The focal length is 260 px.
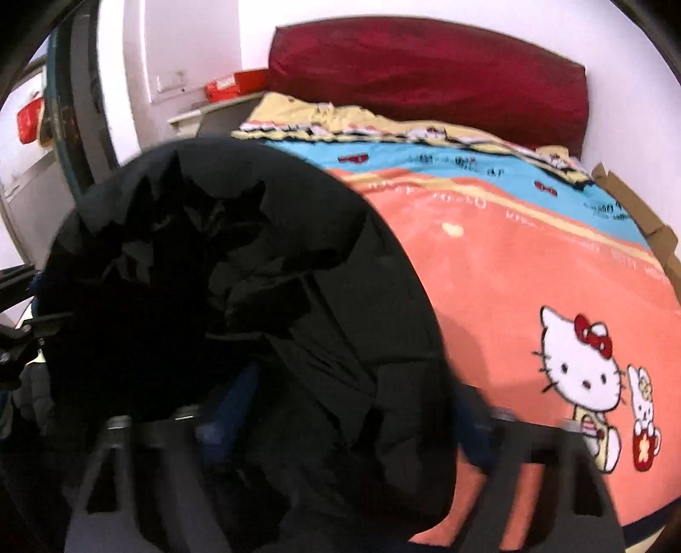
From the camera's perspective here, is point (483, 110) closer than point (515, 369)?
No

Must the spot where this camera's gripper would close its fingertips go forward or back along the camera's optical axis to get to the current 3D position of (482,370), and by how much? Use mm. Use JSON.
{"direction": "forward", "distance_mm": 84}

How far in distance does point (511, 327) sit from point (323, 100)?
1.131 meters

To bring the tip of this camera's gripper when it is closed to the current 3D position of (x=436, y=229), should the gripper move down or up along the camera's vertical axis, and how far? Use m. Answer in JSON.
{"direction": "up", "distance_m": 0.125}

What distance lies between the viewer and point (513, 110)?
69.9 cm

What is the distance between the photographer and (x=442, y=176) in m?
0.504

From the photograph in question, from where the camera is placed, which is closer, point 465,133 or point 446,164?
point 446,164

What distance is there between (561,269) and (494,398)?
27.2cm

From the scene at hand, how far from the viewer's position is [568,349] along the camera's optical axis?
0.220m

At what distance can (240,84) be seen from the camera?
0.844m

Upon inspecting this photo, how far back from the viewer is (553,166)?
1.974 feet

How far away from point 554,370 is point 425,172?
0.470 meters

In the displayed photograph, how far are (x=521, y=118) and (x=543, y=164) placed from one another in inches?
12.00

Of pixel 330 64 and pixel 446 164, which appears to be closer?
pixel 446 164

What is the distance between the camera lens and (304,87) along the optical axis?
897 millimetres

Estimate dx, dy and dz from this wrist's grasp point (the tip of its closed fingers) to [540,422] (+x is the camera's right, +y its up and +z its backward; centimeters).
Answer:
(17.7, -8.6, -3.9)

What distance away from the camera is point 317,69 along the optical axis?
32.59 inches

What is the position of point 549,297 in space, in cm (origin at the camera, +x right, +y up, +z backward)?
(27.3, -1.0, -27.6)

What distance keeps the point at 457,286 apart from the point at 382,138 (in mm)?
623

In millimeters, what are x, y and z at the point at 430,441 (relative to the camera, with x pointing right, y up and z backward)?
(31, -56, -81)

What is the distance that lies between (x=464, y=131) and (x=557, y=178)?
15.00 inches

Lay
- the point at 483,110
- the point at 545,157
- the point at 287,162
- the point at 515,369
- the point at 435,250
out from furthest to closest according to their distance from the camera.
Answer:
the point at 483,110, the point at 545,157, the point at 435,250, the point at 515,369, the point at 287,162

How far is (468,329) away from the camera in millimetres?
246

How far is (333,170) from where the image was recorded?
0.545 metres

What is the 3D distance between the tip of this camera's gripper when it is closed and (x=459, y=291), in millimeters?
202

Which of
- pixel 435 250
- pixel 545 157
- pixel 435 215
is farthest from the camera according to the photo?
pixel 545 157

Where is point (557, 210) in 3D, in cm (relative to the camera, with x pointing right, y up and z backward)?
(49.3, 18.5, -44.6)
